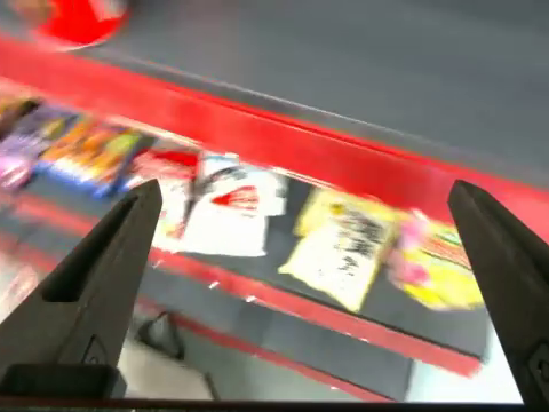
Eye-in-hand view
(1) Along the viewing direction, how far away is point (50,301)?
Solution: 3.1 in, roughly.
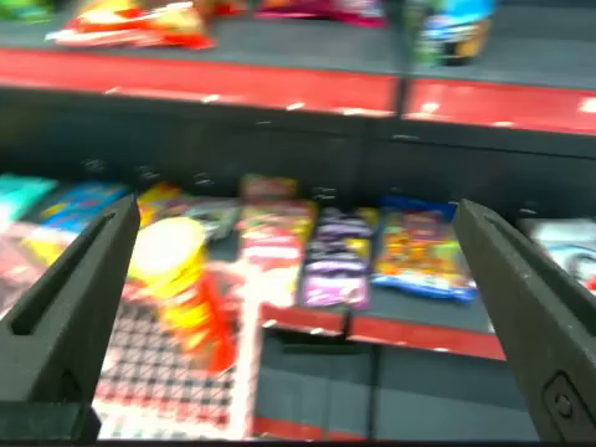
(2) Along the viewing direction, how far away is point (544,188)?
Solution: 33.0 in, roughly.
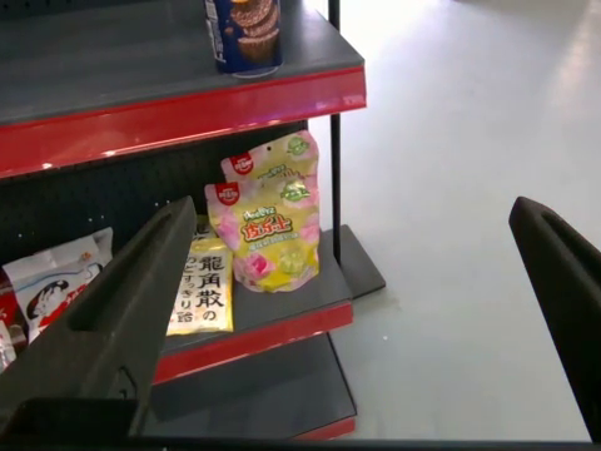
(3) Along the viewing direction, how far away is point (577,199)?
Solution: 62.9 in, roughly.
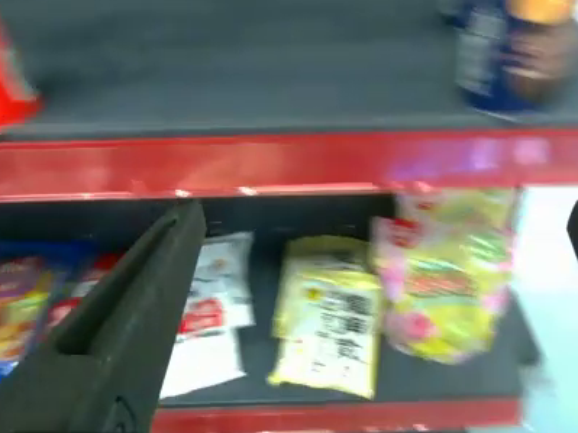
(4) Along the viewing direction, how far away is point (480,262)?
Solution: 21.3 in, roughly.
